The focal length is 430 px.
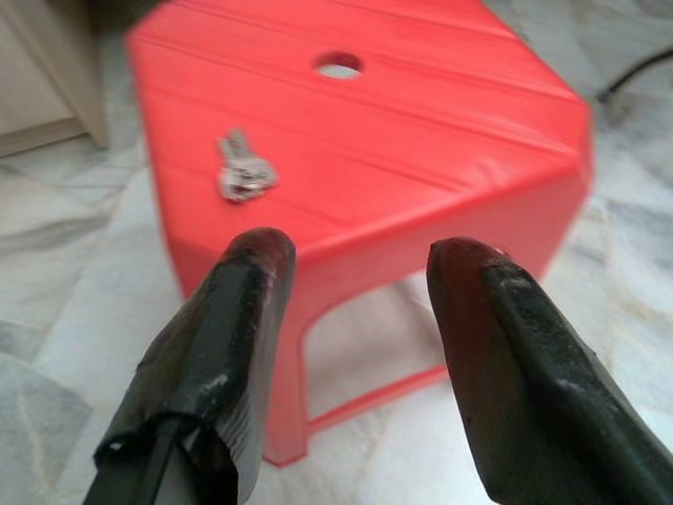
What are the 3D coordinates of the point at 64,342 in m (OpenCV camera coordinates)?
(-0.419, 0.153, 0.652)

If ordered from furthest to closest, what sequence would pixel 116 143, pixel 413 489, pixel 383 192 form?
pixel 116 143
pixel 413 489
pixel 383 192

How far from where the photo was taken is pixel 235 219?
0.707ft

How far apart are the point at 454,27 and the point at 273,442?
424mm

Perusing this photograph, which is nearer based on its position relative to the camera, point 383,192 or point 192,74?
point 383,192

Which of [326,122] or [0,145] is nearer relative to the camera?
[326,122]

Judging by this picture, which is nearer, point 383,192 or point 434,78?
point 383,192

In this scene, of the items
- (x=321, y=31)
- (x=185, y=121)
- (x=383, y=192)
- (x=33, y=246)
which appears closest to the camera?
(x=383, y=192)

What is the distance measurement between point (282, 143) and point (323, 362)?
1.421 feet

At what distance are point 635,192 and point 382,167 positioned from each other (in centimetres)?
77.4

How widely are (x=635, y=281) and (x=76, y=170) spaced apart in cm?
104.3

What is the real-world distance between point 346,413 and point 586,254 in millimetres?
510

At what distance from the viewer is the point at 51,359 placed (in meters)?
0.637

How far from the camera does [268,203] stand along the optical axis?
0.728ft

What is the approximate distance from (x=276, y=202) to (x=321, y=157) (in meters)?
0.040

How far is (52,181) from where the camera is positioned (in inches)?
32.66

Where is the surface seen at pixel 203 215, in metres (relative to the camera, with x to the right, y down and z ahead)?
(-0.068, -0.015, 0.219)

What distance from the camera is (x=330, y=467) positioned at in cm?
54.8

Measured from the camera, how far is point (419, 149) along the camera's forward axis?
242 millimetres

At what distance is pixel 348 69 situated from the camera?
11.47 inches

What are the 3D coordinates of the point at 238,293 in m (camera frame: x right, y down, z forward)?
(-0.015, 0.008, 0.066)

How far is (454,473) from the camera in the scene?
0.543 metres

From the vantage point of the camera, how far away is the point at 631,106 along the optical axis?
885 mm
